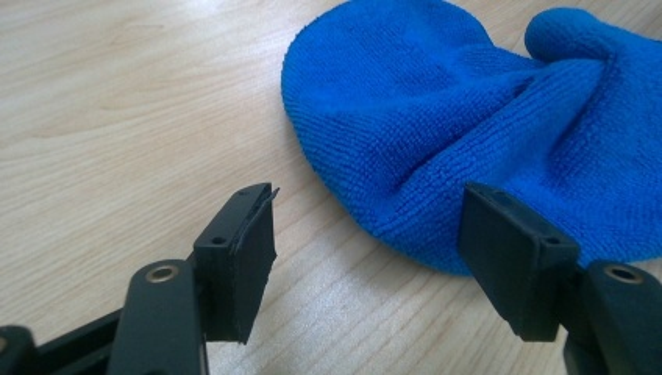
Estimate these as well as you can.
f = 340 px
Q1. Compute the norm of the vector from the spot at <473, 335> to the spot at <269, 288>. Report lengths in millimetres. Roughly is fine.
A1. 72 mm

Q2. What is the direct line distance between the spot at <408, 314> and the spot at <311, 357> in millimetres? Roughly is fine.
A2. 35 mm

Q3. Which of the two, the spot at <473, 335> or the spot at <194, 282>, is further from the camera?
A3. the spot at <473, 335>

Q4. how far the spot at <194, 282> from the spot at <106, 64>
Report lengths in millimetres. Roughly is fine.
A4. 180 mm

